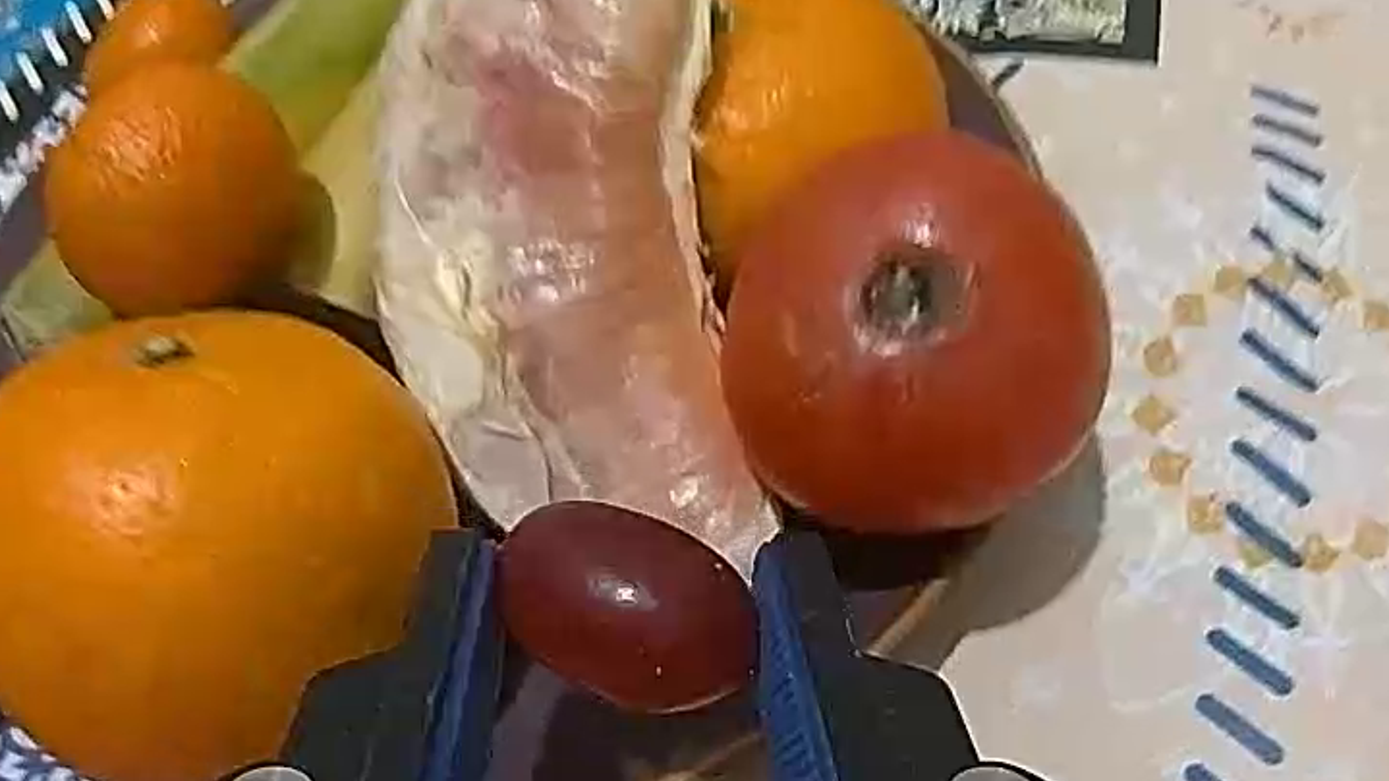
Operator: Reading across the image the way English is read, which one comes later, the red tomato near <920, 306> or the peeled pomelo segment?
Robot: the red tomato
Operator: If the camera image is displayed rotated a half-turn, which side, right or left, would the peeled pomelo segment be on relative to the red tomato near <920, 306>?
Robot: right
